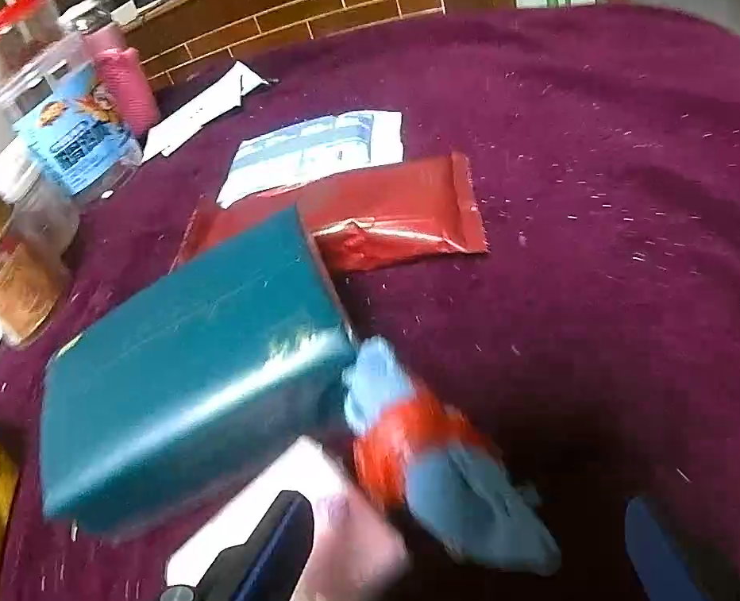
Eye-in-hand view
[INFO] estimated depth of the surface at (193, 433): 153 mm.
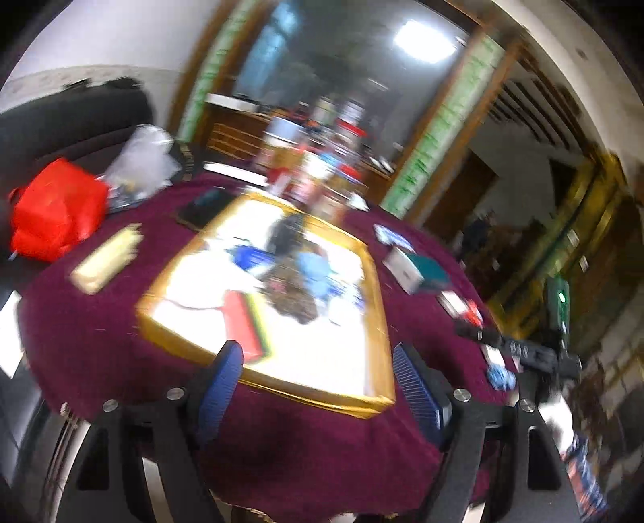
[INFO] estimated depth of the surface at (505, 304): 1932 mm.
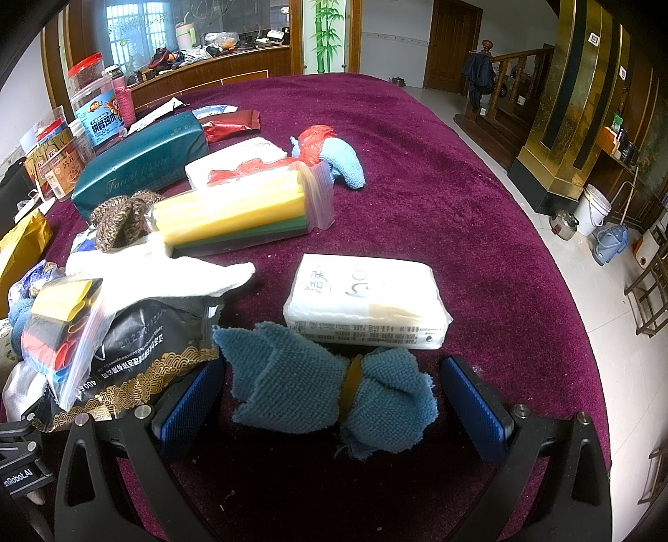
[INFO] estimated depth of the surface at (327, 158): 173 mm.
